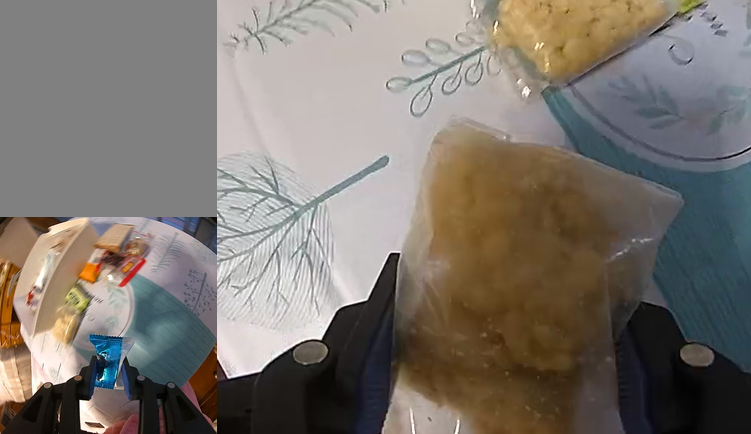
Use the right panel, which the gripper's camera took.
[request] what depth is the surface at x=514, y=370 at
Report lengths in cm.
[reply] 8.8 centimeters
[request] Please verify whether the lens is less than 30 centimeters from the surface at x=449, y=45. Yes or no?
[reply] yes
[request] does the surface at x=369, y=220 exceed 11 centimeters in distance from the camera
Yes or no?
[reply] yes
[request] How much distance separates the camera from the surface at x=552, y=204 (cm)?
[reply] 9.2 centimeters
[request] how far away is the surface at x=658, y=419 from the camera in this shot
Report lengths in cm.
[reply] 7.1 centimeters
